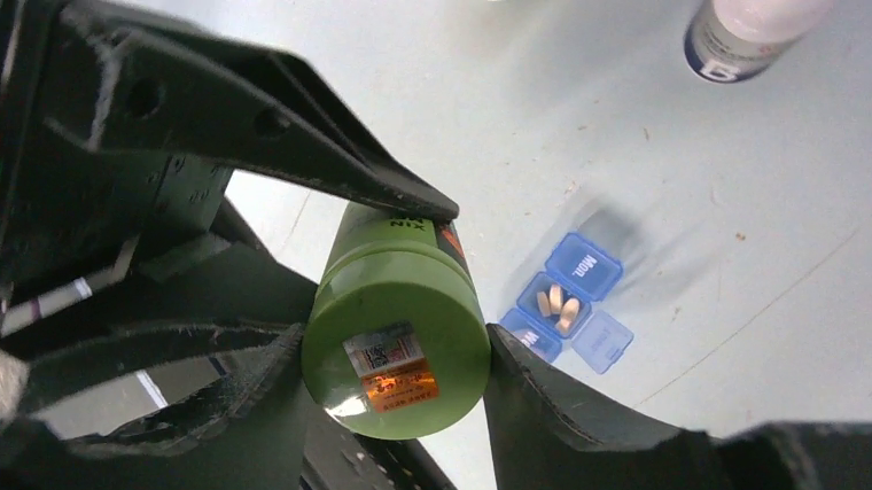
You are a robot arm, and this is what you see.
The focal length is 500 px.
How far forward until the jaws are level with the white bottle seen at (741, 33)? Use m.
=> Approximately 0.153m.
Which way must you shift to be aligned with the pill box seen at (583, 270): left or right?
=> Right.
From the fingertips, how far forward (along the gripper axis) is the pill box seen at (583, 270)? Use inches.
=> Approximately 4.2in.
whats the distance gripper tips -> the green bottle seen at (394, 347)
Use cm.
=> Approximately 2.6cm.
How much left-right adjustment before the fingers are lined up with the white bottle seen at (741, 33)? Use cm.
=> Right 16.1cm.
